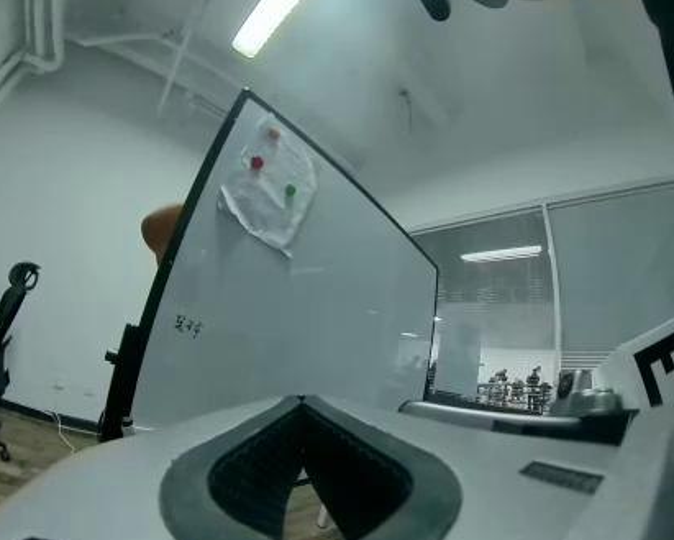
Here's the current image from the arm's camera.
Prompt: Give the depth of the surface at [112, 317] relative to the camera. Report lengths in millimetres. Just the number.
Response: 1484

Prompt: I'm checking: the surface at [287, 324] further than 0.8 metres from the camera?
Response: no

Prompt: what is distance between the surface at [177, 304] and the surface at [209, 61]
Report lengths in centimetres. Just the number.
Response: 258.6

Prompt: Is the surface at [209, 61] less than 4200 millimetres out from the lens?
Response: yes

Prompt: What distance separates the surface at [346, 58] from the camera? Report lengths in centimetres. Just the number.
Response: 183.0

